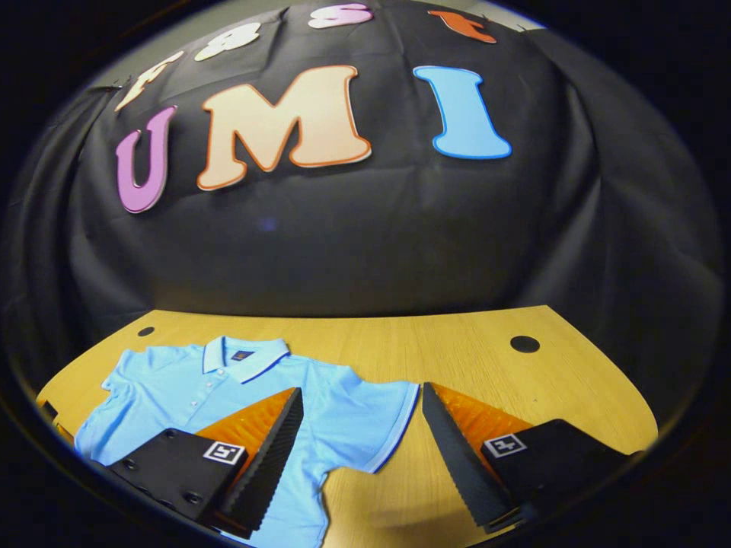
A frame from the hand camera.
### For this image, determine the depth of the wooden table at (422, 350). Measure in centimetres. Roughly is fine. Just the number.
38

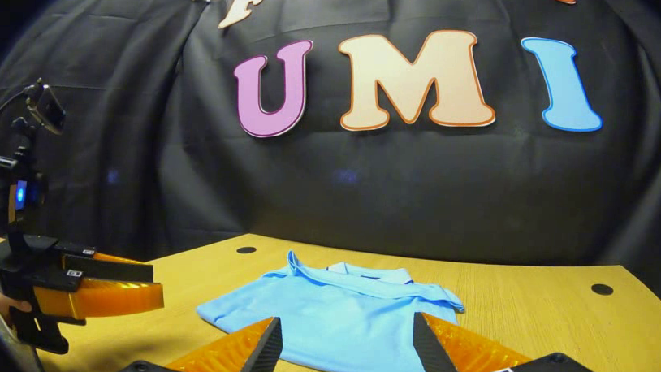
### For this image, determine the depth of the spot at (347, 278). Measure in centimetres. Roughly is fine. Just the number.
45

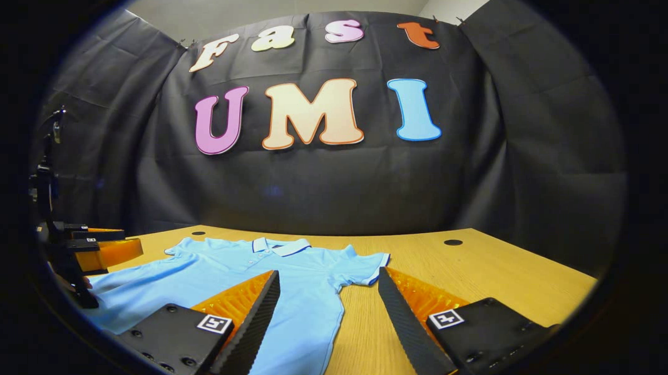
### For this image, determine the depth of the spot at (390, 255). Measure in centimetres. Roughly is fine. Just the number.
45

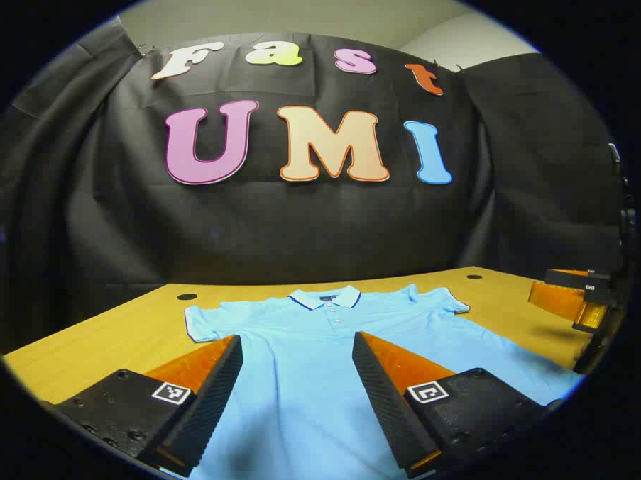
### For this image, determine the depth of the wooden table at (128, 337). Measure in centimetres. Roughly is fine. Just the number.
23

